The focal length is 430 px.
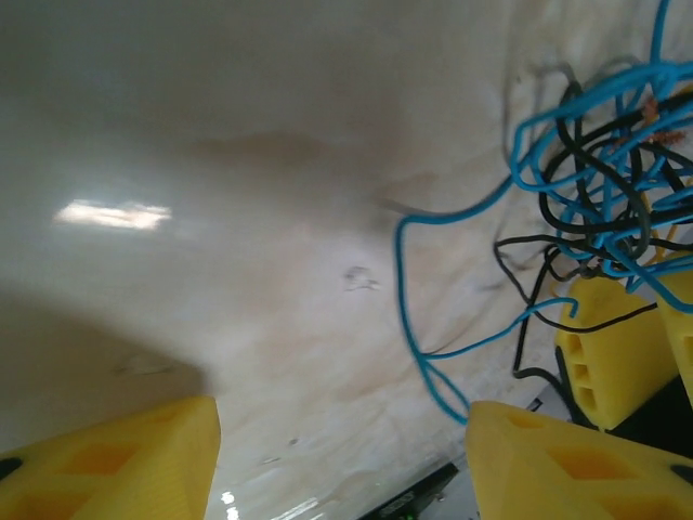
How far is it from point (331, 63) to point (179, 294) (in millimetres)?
46

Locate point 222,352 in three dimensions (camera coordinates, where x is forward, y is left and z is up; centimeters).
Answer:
(9.1, 2.5, -1.9)

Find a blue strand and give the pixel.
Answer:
(407,327)

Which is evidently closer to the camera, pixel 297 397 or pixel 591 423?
pixel 297 397

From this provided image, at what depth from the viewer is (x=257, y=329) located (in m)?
0.09

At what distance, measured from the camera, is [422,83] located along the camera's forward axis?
7.8 centimetres

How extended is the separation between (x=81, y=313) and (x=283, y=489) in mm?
133

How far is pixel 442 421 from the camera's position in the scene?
0.27 metres

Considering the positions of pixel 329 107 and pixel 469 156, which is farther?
pixel 469 156

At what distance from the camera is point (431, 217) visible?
108mm

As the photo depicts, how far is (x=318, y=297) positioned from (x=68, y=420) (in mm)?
55

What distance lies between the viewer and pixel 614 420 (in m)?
0.17

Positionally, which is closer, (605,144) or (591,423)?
(605,144)

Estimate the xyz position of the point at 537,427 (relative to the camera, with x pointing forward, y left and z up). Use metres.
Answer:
(0.077, -0.036, -0.030)

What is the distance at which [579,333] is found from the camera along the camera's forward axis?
0.17 m

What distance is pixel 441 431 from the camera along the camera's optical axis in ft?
0.94

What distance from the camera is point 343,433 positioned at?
0.17 meters

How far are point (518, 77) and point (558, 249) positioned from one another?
0.11 m
